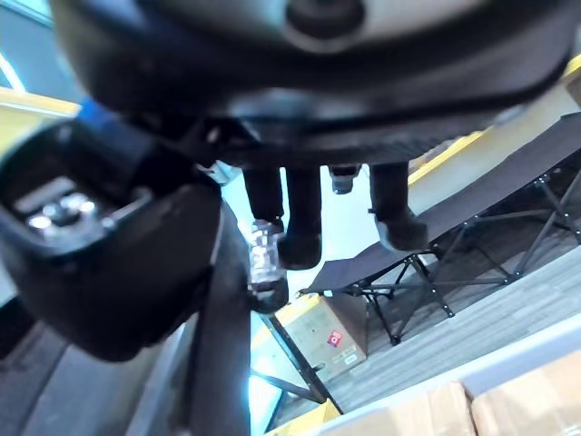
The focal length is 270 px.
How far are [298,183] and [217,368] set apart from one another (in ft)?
0.204

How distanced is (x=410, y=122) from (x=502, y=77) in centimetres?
1.6

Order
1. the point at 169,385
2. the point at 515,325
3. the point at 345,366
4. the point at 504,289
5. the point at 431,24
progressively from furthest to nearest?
the point at 345,366 > the point at 504,289 > the point at 515,325 > the point at 169,385 > the point at 431,24

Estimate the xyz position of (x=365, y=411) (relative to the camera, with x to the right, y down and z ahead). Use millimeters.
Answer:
(73, 201, 294)

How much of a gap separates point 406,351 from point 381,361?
141 millimetres

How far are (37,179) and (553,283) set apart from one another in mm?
1574

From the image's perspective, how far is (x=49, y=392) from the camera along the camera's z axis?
74 mm

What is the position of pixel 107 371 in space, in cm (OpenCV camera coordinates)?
(-4.9, 3.8, 7.0)

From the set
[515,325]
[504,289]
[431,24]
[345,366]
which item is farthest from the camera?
[345,366]

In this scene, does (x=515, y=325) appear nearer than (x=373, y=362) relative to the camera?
Yes

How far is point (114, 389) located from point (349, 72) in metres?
0.086

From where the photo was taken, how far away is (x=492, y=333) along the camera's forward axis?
111.0cm

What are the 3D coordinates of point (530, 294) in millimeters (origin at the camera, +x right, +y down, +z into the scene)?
(989, 304, 1163)

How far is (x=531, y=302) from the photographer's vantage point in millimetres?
1124

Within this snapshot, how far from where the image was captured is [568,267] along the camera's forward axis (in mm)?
1154

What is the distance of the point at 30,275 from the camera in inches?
1.78

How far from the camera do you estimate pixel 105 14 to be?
40 mm

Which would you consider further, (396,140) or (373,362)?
(373,362)

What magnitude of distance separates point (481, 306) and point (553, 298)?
282 millimetres

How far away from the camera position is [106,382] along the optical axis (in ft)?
0.222

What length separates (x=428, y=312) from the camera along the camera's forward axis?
1.514m

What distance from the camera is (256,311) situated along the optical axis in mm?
93

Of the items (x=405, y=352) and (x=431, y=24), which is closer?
(x=431, y=24)
